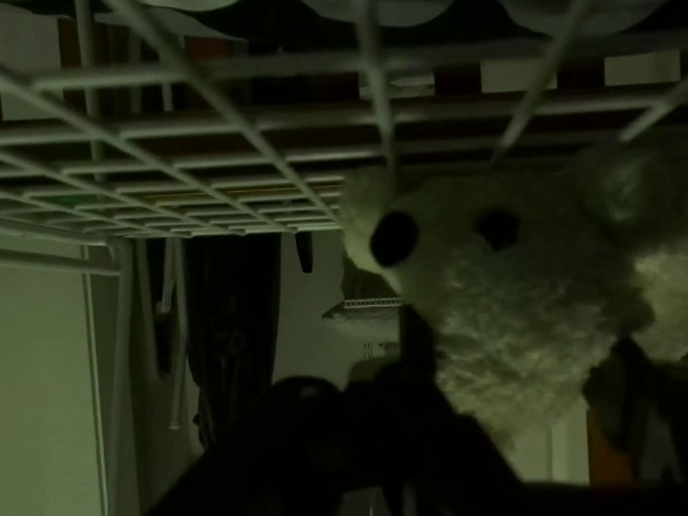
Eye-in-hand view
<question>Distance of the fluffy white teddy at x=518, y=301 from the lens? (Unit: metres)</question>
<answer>About 0.139 metres</answer>
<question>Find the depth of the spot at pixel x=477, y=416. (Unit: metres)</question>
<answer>About 0.151 metres</answer>
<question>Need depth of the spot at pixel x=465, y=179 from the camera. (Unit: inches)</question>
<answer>About 5.9 inches</answer>
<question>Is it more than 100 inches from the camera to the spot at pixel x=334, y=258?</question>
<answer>No</answer>
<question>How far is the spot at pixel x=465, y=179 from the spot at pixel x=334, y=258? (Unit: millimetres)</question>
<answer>About 1857 millimetres</answer>
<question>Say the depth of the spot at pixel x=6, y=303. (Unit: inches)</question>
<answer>About 51.0 inches</answer>
